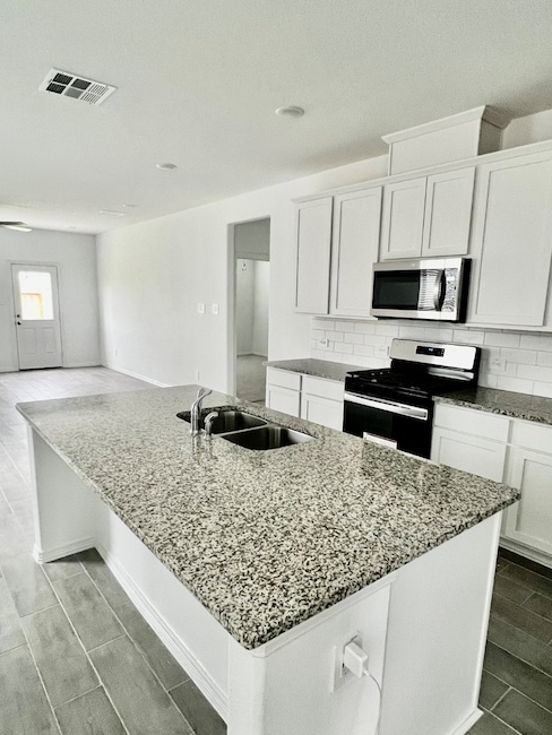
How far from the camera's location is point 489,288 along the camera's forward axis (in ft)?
9.16

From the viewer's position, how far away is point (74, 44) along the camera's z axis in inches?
86.8

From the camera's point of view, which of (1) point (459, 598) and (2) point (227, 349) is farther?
(2) point (227, 349)

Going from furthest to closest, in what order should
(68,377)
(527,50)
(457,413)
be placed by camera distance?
(68,377)
(457,413)
(527,50)

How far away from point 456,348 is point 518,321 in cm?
57

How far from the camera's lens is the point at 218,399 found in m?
2.48

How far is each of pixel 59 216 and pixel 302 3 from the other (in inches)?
246

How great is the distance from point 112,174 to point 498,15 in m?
3.66

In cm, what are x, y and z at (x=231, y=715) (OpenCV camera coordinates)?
(-9, 73, 92)

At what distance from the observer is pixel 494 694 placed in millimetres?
1683

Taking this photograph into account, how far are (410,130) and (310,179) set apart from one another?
141 centimetres

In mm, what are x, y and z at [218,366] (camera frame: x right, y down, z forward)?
(-729, 3, 5824)

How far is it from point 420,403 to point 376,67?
1.86m

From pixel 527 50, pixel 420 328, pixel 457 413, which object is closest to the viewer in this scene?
pixel 527 50

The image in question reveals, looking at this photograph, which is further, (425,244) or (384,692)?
(425,244)

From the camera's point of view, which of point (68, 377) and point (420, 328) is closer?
point (420, 328)

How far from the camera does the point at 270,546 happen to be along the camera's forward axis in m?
1.03

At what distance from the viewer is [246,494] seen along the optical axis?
4.32 ft

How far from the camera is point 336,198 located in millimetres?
3670

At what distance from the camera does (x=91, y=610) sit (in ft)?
6.99

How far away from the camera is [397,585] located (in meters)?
1.14

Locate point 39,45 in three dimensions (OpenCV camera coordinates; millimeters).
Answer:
(-1131, -1533, 2235)

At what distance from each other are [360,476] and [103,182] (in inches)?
181
